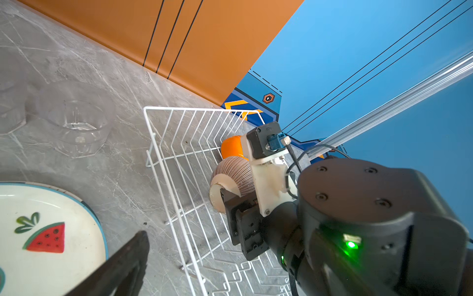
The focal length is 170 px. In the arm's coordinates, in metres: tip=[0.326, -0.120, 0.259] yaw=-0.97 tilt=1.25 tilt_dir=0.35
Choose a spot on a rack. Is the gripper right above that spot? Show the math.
Rack: pixel (184, 153)
Spot straight below the gripper: (127, 276)
Error right in the picture: about 0.045 m
Error up in the picture: about 0.227 m
Picture right, in the arm's axes = (cos(yaw), sin(yaw)) = (cos(-0.97), sin(-0.97)) = (0.565, -0.825)
Picture up, in the arm's axes = (-sin(yaw), cos(yaw)) = (0.825, 0.565)
Move = error right * picture right + error up * picture up = 0.045 * (0.565, -0.825) + 0.227 * (0.825, 0.565) = (0.213, 0.091) m
Goal = tip + move = (0.326, -0.120) + (0.213, 0.091) = (0.539, -0.029) m
Length of the move = sqrt(0.213^2 + 0.091^2) = 0.232 m
Lined up (within 0.02 m)? 0.232 >= 0.02, so no
